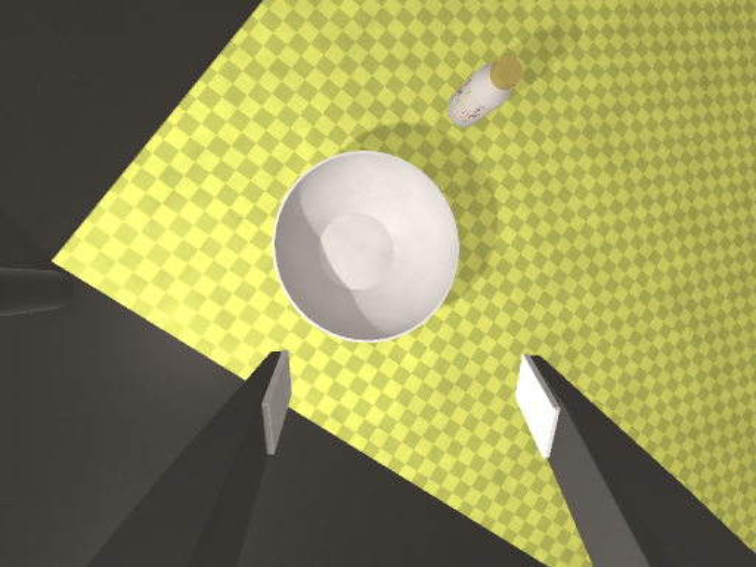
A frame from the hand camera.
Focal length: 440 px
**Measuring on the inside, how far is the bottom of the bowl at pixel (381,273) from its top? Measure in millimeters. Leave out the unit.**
67

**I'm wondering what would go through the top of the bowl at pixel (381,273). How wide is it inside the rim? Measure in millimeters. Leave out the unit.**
191

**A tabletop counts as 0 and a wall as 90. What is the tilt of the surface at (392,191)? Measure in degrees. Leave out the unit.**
48

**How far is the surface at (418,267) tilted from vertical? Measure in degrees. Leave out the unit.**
45

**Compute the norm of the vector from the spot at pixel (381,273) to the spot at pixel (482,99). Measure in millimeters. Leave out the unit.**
222

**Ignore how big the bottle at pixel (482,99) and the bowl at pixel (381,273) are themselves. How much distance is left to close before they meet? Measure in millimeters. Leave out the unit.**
106

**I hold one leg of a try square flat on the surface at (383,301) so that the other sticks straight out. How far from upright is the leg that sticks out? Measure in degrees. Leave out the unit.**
42

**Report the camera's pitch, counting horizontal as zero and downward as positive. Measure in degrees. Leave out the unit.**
75

